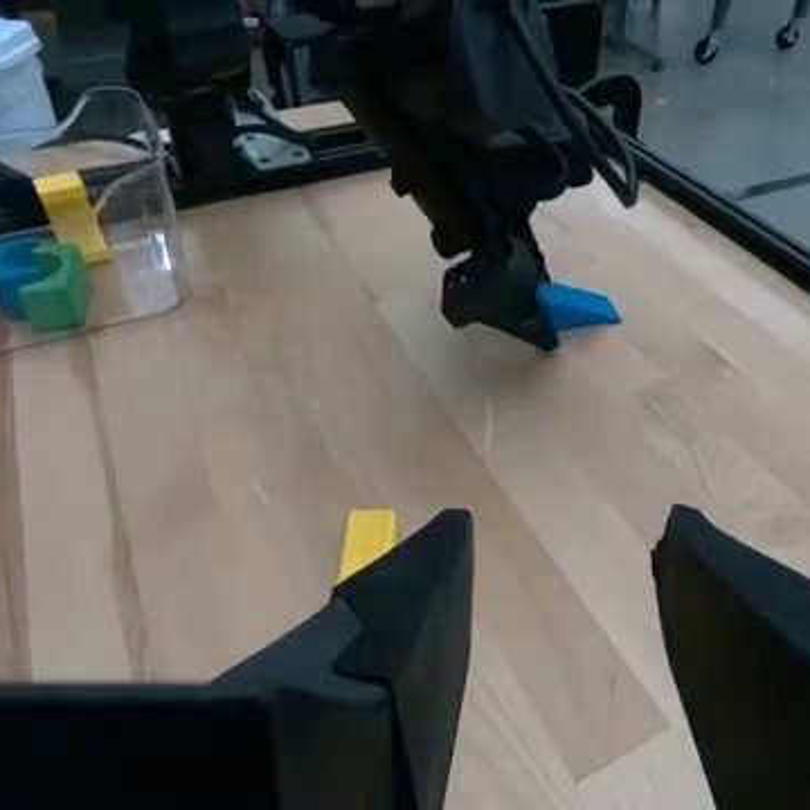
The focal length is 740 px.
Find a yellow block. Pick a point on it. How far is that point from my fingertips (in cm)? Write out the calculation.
Where the fingertips would meet: pixel (577, 532), depth ≈ 10.9 cm
Yellow block: pixel (61, 192), depth ≈ 51.6 cm
Ahead = object depth - fingertip depth = 51.6 - 10.9 = 40.7 cm
Right of the fingertips ≈ -32.6 cm
Down from the fingertips ≈ -17.1 cm
Distance = √(ahead² + right² + down²) = √(40.7² + (-32.6)² + (-17.1)²) = 54.9 cm
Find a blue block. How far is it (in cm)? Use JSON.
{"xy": [577, 307], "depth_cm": 50.8}
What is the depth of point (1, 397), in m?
0.450
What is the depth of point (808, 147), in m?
2.772
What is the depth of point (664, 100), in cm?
310.7
